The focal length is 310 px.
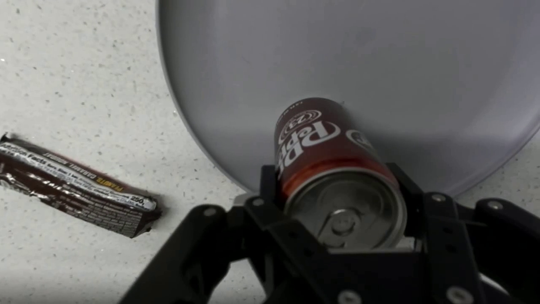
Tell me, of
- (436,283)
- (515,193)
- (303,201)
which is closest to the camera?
(436,283)

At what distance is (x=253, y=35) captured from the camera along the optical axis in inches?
8.04

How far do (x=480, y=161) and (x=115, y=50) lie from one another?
274mm

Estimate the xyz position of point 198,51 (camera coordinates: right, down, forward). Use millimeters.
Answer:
(-49, -67, 206)

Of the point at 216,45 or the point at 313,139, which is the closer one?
the point at 313,139

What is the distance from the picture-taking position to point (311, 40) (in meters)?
0.205

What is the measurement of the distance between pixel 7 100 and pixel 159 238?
0.150 m

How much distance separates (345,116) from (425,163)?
97 mm

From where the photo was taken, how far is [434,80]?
214mm

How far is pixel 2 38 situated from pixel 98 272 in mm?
198

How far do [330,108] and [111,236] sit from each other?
21.3 centimetres

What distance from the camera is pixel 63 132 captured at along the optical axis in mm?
231

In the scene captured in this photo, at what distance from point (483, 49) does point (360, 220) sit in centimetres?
15.8

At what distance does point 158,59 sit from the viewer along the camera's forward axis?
210 millimetres

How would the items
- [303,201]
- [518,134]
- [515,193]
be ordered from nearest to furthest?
[303,201] < [518,134] < [515,193]

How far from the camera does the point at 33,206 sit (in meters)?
0.253

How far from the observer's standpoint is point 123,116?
22.5 cm

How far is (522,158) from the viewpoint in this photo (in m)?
0.236

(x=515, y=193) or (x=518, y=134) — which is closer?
(x=518, y=134)

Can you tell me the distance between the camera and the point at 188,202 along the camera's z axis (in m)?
0.251

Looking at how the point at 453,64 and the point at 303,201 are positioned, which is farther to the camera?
the point at 453,64

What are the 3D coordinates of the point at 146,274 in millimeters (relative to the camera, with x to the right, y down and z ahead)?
(-35, 34, 87)

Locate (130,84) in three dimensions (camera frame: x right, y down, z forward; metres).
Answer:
(-0.099, -0.048, 0.217)
